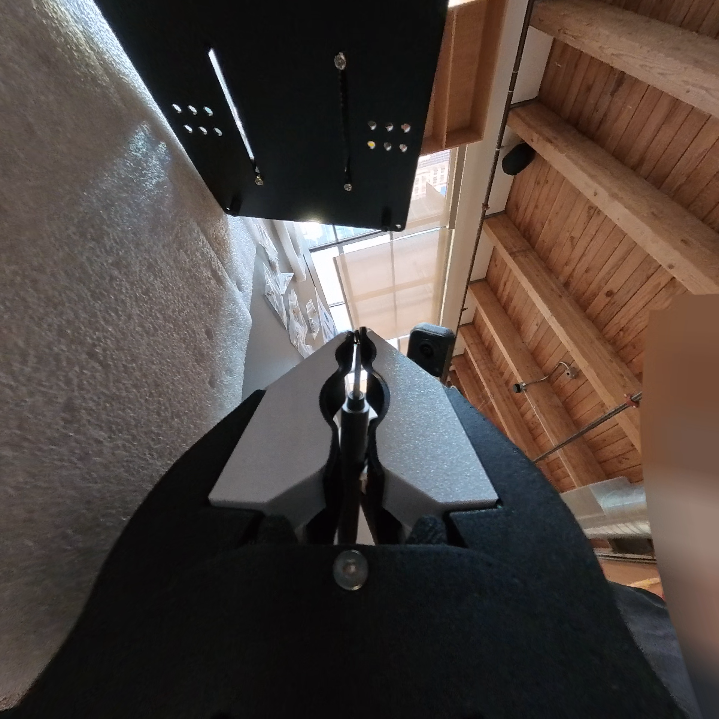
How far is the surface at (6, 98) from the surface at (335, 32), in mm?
104 mm
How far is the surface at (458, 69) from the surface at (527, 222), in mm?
1762 mm
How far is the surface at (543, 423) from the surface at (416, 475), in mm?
4436 mm
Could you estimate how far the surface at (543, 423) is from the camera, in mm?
3785 mm
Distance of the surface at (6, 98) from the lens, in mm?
74 mm
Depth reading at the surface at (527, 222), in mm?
3665 mm
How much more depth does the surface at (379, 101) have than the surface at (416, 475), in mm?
64 mm
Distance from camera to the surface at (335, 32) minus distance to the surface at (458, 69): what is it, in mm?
-2607 mm
